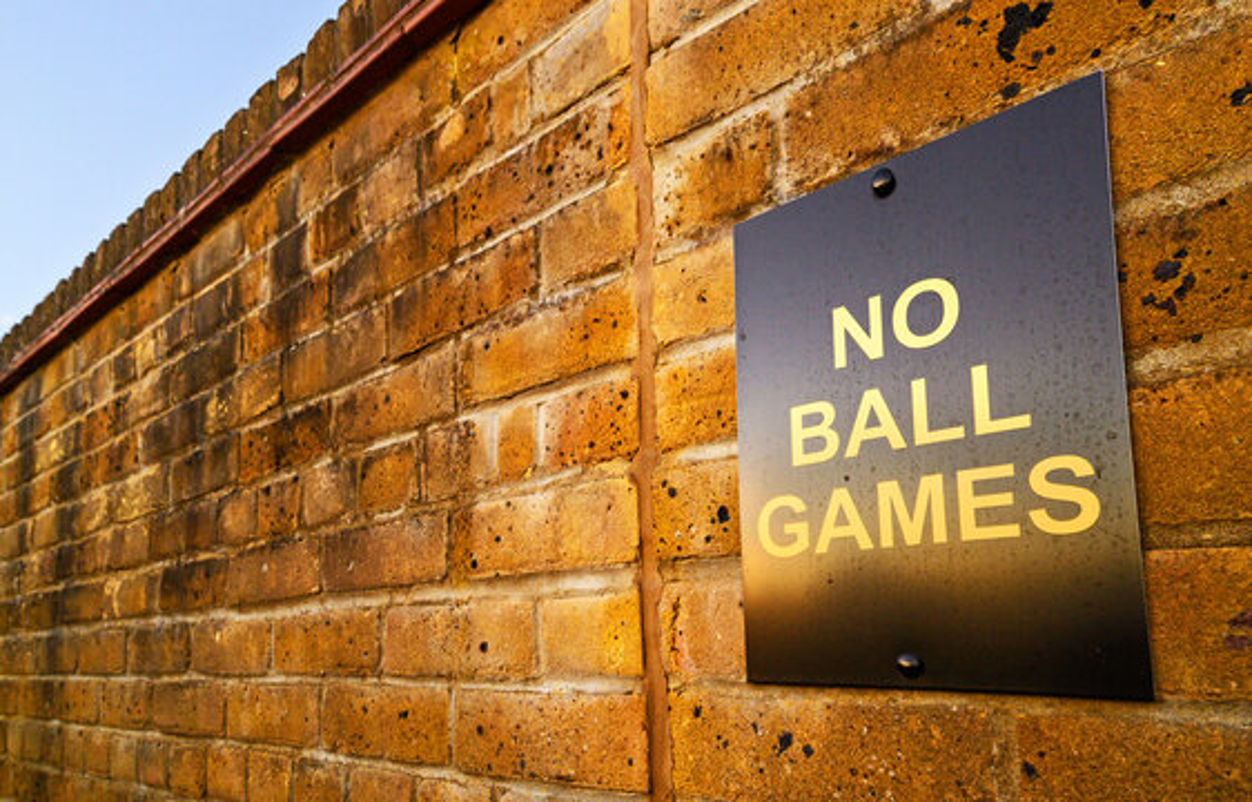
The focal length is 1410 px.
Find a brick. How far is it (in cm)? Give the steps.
Pixel: (546, 725)
Edges: (455, 727), (647, 747)
Span in pixels = sqrt((647 - 455)**2 + (747 - 727)**2) = 193 px
Actual span ~ 14.4 cm
Depth = focal length * actual span / span in pixels = 1410 * 14.4 / 193 = 105.2 cm
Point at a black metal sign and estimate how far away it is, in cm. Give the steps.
Pixel: (945, 419)
Edges: (932, 687), (959, 134)
Span in pixels = sqrt((959 - 932)**2 + (687 - 134)**2) = 554 px
Actual span ~ 32.1 cm
Depth = focal length * actual span / span in pixels = 1410 * 32.1 / 554 = 81.7 cm
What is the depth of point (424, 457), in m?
1.23
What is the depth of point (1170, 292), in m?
0.75
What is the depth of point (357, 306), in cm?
136.2
